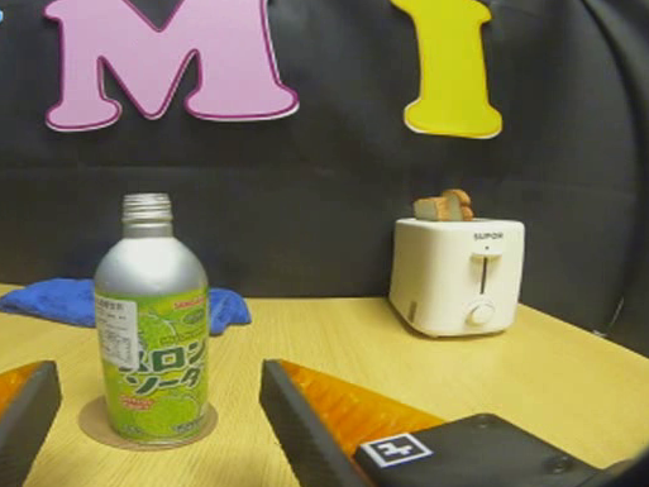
- If I'm looking through this camera, how far away is the white toaster near (458, 275)? Answer in a sentence.
- Its depth is about 438 mm.
- Which of the point at (1, 285) and the round coaster near (95, 424) is at the greater distance from the camera? Answer in a sentence.
- The point at (1, 285) is further away.
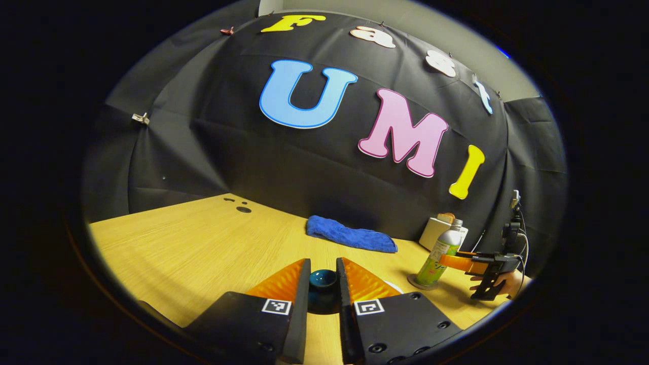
- If I'm looking through this camera, how far away is the point at (451, 165)? Answer in a sentence.
- Its depth is about 659 mm.
- Which of the dark teacup lid near (323, 280) and the point at (245, 157) is at the greater distance from the camera? Answer in a sentence.
- The point at (245, 157) is further away.
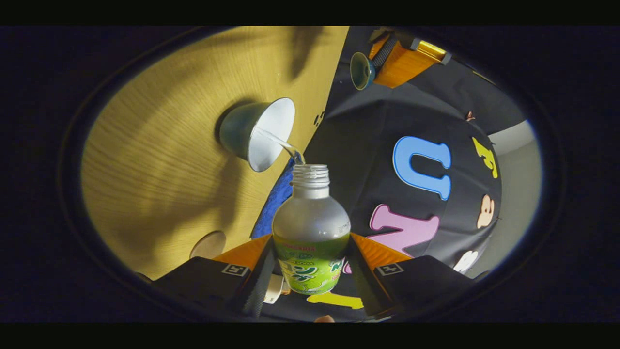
- If I'm looking through this camera, how far away is the point at (346, 292)? Answer in a sentence.
- Its depth is about 395 mm.
- Which of the point at (389, 95) and the point at (292, 219) is at the greater distance from the camera? Answer in a sentence.
- The point at (389, 95) is further away.
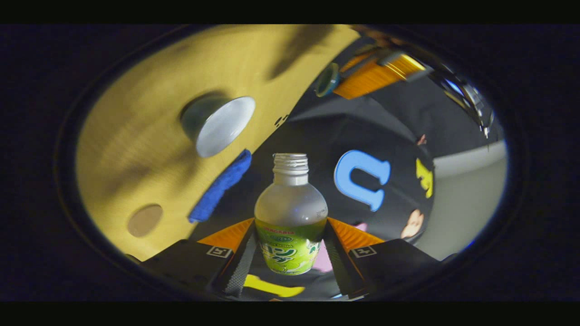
- If I'm looking through this camera, how far away is the point at (370, 158)? Answer in a sentence.
- Its depth is about 641 mm.
- Which of the point at (335, 163) and the folded blue cloth near (221, 186) is at the greater distance from the camera? Answer in a sentence.
- The point at (335, 163) is further away.
